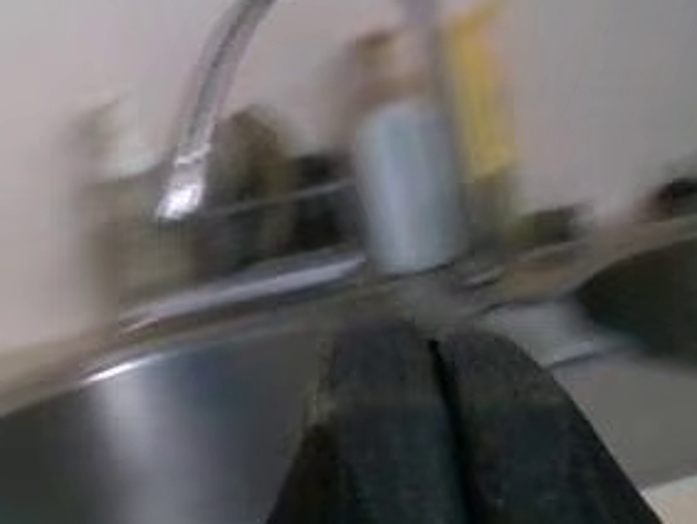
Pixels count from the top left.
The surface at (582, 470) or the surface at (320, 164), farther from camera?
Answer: The surface at (320, 164) sits farther back.
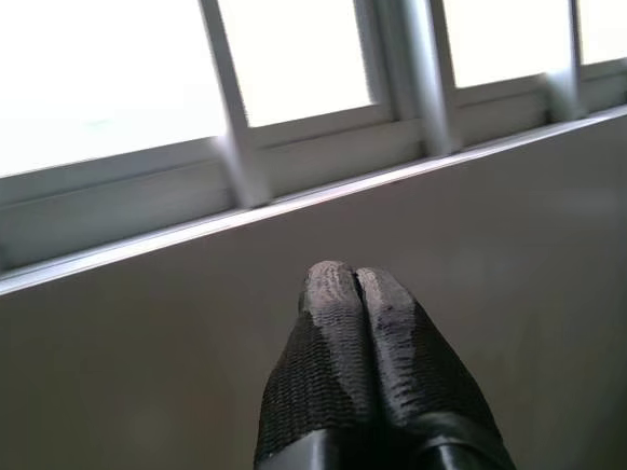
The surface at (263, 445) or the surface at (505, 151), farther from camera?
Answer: The surface at (505, 151) sits farther back.
